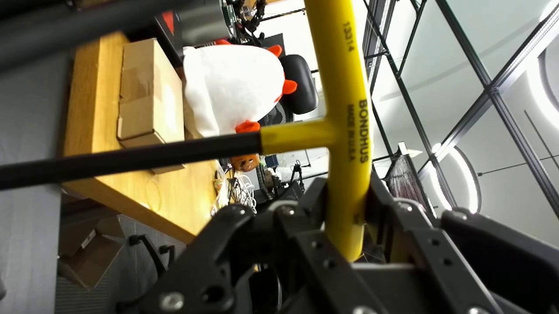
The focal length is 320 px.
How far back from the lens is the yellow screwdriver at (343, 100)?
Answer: about 11.9 cm
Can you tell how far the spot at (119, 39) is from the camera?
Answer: about 42.6 cm
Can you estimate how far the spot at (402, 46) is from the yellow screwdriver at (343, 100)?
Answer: about 536.4 cm
